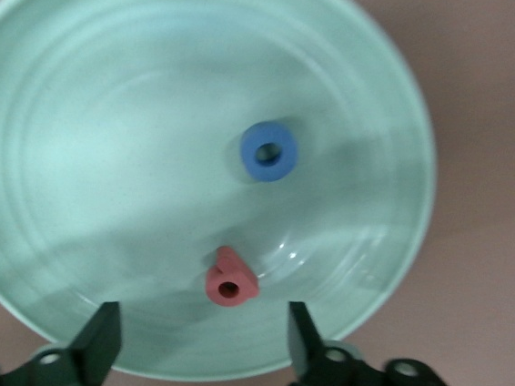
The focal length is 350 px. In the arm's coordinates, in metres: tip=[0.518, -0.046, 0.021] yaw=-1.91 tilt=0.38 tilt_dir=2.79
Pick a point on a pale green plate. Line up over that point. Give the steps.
Pale green plate: at (101, 96)
Where the gripper would land: (206, 288)
Gap right in the image ≈ -0.039 m
Gap up in the image ≈ 0.098 m
Image right, in the arm's axes = (cos(yaw), sin(yaw)) = (cos(-1.91), sin(-1.91)) = (-0.333, -0.943)
Image up, in the arm's axes = (-sin(yaw), cos(yaw)) = (0.943, -0.333)
Move = gap right × image right + gap up × image up = -0.039 × (-0.333, -0.943) + 0.098 × (0.943, -0.333) = (0.105, 0.004) m
Goal = tip + move = (0.518, -0.046) + (0.105, 0.004) = (0.623, -0.042) m
Distance to move = √(0.105² + 0.004²) = 0.105 m
Lined up before moving (within 0.02 m)? 0.105 ≥ 0.02, so no
